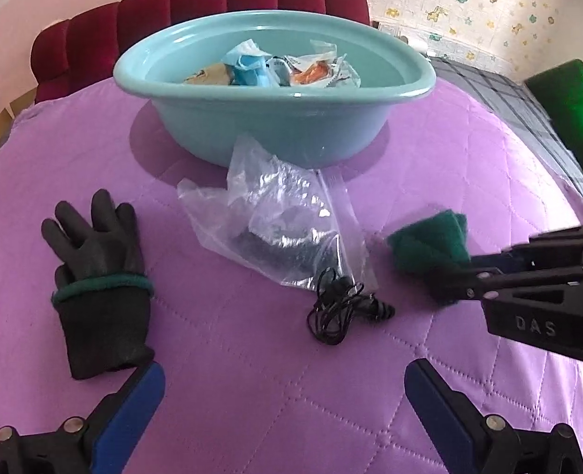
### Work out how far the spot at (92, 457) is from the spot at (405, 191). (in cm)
25.9

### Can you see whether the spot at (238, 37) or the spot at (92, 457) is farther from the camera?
spot at (238, 37)

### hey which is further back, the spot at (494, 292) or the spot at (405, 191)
spot at (405, 191)

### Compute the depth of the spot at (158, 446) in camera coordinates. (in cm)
11.3

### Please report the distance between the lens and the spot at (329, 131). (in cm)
17.5

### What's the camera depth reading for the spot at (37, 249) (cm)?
17.0

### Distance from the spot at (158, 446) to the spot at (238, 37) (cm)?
39.7

